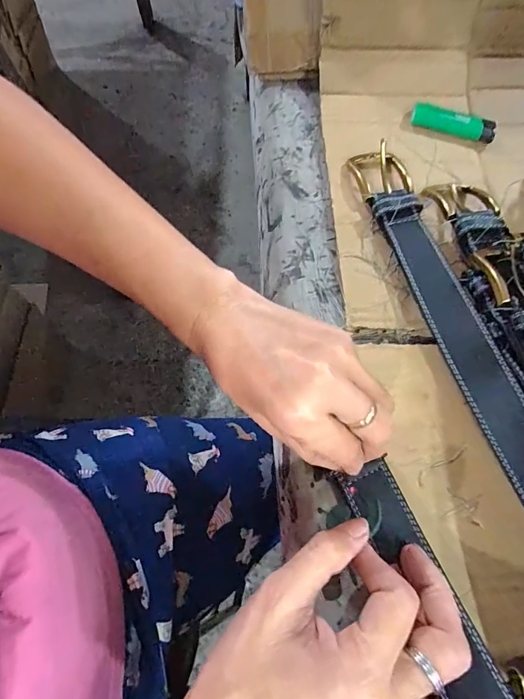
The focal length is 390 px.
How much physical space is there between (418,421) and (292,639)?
157mm

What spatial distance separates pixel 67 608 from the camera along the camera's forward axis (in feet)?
0.729

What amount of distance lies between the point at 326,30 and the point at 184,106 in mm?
1335

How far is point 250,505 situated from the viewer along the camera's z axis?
36.3 centimetres

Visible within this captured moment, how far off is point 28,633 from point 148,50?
6.574ft

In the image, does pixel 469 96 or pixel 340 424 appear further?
pixel 469 96

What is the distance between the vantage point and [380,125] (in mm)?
375

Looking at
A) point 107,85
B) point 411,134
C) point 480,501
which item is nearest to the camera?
point 480,501

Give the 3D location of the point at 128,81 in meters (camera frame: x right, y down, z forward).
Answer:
(-0.554, -1.116, 1.604)

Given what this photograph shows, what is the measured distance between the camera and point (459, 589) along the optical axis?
23.1 centimetres

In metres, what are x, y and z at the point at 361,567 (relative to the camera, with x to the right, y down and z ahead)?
(0.051, 0.111, 0.197)

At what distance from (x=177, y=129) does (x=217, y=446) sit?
4.795 ft

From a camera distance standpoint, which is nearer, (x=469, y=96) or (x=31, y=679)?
(x=31, y=679)

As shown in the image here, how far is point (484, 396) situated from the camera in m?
0.276

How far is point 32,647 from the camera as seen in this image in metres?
0.200

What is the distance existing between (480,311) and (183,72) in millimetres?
1778

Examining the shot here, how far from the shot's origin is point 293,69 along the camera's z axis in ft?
1.325

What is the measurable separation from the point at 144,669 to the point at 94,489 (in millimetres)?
131

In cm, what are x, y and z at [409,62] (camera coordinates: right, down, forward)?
(15.0, -29.1, 39.0)

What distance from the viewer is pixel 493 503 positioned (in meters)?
0.256

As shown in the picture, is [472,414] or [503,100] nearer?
[472,414]

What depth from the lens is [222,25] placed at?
173.3 centimetres

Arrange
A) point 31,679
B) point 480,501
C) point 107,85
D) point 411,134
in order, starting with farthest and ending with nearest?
point 107,85 > point 411,134 > point 480,501 > point 31,679
